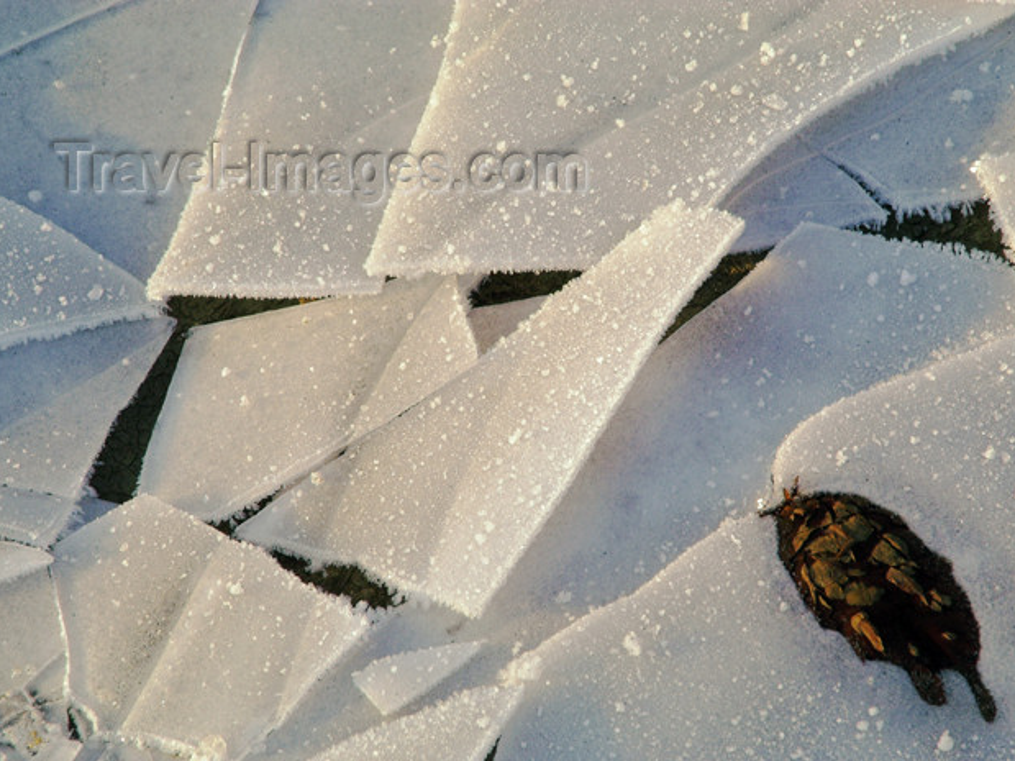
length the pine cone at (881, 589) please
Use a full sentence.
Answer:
The span of the pine cone at (881, 589) along its longest direction is 6.9 centimetres.
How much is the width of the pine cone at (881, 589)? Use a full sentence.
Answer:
Edge to edge, the pine cone at (881, 589) spans 2.8 centimetres.
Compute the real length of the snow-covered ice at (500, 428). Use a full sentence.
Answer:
The maximum extent of the snow-covered ice at (500, 428) is roughly 12.8 centimetres.
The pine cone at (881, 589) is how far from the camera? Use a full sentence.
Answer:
The depth at the pine cone at (881, 589) is 23.3 centimetres.
